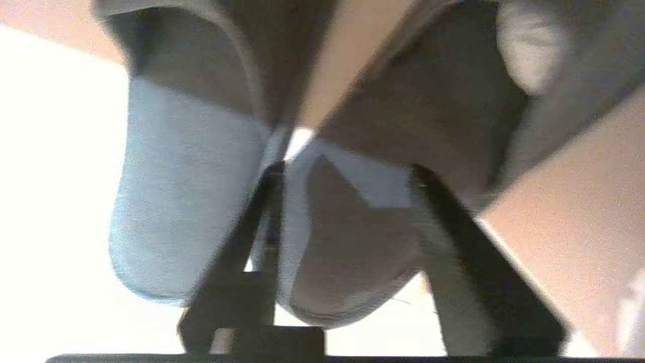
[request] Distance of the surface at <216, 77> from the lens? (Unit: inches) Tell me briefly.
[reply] The surface at <216, 77> sits about 6.4 in away.
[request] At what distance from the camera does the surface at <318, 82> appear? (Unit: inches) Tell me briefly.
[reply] Roughly 6.4 in.
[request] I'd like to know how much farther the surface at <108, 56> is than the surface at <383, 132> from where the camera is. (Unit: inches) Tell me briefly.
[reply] It's 1.1 in farther away.
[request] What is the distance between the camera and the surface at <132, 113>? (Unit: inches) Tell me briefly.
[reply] 6.6 in from the camera.
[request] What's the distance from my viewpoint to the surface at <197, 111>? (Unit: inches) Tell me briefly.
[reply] Roughly 6.5 in.
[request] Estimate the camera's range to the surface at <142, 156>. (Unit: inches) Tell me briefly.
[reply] About 6.7 in from the camera.
